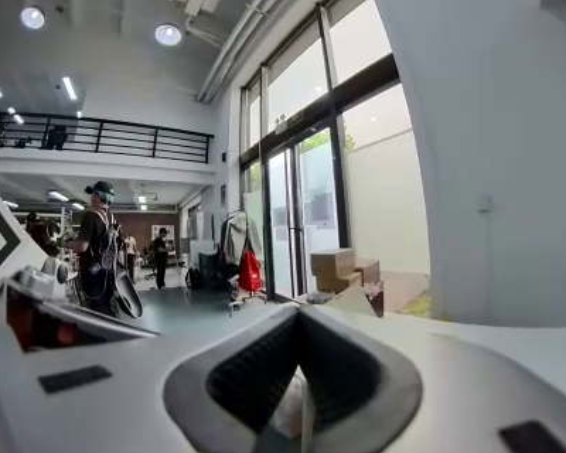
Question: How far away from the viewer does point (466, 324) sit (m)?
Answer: 0.65 m

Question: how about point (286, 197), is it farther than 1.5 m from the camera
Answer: Yes

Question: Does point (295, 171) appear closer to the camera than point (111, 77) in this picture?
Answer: Yes

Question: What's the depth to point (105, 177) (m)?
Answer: 3.86 m

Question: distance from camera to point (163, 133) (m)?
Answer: 4.65 m

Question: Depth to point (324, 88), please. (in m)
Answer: 2.46 m

